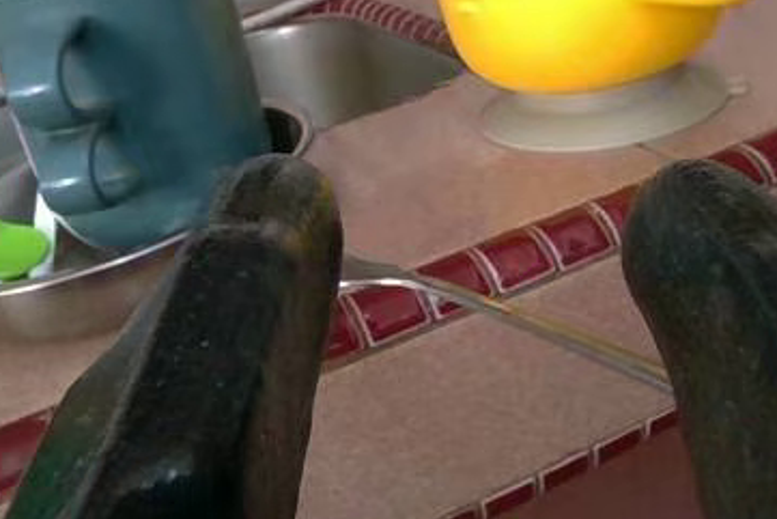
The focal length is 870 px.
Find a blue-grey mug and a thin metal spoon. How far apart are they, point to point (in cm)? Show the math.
Blue-grey mug: pixel (121, 54), depth ≈ 25.7 cm
Thin metal spoon: pixel (369, 272), depth ≈ 25.1 cm
Difference across the image ≈ 9.7 cm
Depth difference = 25.7 - 25.1 = 0.6 cm
Total distance = √(difference across the image² + depth difference²) = √(9.7² + 0.6²) = 9.7 cm
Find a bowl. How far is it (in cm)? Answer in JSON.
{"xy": [590, 3], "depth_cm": 27.9}
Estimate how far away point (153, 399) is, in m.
0.06
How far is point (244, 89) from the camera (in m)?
0.29
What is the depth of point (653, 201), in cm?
10.2
